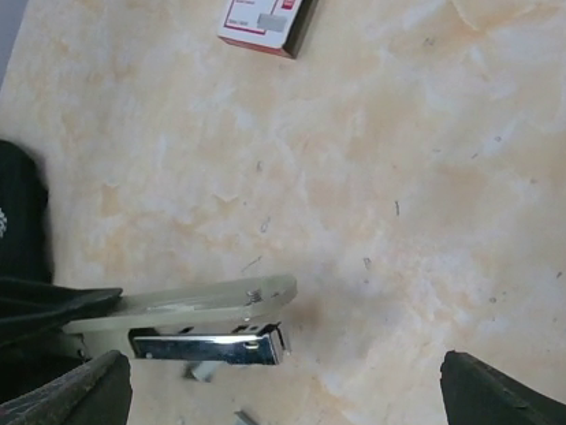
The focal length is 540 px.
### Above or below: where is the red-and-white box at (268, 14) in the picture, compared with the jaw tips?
Above.

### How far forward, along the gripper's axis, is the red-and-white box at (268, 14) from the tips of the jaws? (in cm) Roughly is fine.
Around 25 centimeters.

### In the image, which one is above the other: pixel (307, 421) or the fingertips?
The fingertips.

